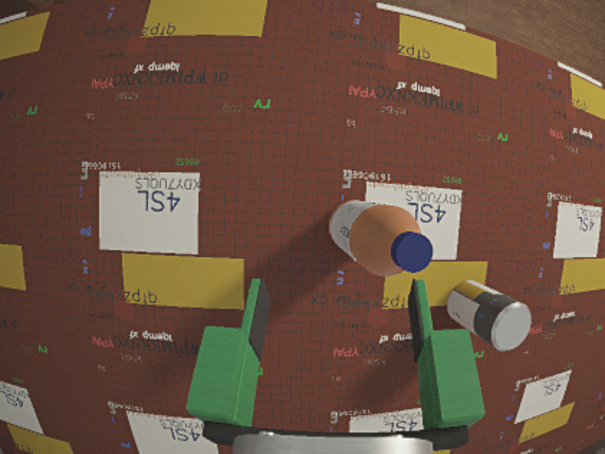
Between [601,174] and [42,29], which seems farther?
[601,174]

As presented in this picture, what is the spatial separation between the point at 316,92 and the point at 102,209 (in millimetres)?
319

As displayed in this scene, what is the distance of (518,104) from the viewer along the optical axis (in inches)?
17.03

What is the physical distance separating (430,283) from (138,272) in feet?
1.317

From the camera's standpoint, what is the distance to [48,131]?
14.86 inches

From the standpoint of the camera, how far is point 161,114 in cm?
39.3

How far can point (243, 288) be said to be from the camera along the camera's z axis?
1.400 feet

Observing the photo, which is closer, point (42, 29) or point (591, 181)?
point (42, 29)

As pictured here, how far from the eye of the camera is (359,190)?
0.426 metres

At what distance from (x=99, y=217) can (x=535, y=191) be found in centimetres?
65.0

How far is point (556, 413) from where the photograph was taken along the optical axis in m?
0.521

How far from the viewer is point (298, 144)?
41.3cm

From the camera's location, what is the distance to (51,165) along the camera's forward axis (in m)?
0.384

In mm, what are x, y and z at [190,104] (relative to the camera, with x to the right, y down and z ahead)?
(-146, -153, 395)

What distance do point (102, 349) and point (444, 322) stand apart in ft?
1.680

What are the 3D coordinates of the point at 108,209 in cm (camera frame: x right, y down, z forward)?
(-25.9, -2.3, 39.9)

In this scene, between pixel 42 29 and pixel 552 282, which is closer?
pixel 42 29
